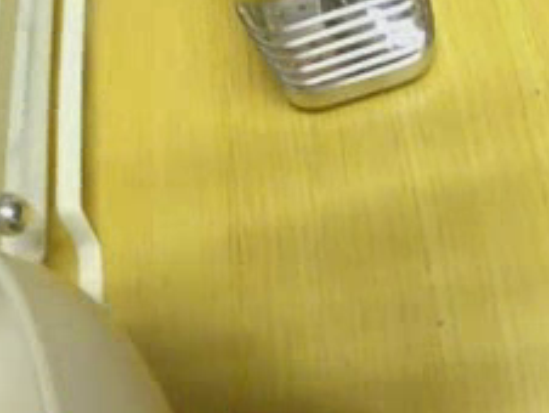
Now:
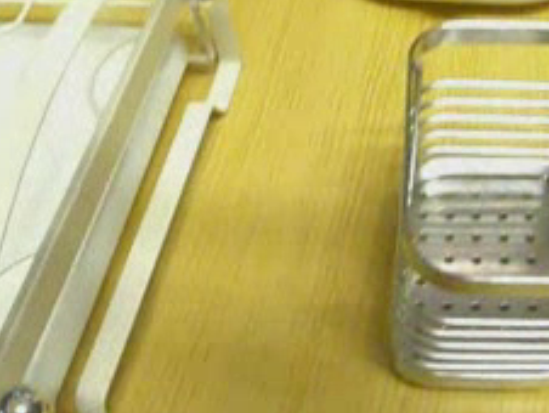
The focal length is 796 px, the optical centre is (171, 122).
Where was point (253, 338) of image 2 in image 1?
[180, 129]
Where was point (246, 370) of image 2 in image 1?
[183, 156]
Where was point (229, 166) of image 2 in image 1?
[116, 9]
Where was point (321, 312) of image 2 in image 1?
[223, 86]
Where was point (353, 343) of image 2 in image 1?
[253, 96]
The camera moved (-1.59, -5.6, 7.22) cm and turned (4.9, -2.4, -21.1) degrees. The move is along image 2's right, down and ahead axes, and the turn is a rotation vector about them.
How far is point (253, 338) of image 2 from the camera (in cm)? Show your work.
Match in image 1: (180, 129)
Lens distortion: too large to triangulate
Depth by eye ≈ 28.0 cm
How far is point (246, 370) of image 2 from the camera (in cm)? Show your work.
Match in image 1: (183, 156)
Lens distortion: too large to triangulate
Depth by eye ≈ 27.1 cm
